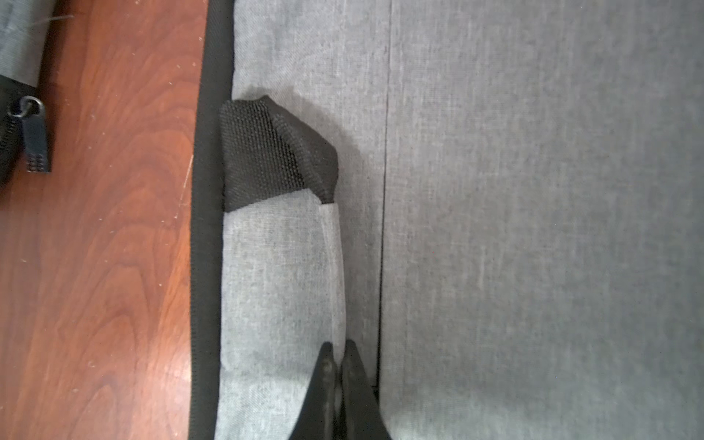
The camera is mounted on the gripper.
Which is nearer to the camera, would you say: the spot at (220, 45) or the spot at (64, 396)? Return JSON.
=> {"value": "spot at (220, 45)"}
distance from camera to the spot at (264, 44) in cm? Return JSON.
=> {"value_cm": 10.5}
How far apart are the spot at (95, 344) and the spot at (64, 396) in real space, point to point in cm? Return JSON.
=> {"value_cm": 3.3}
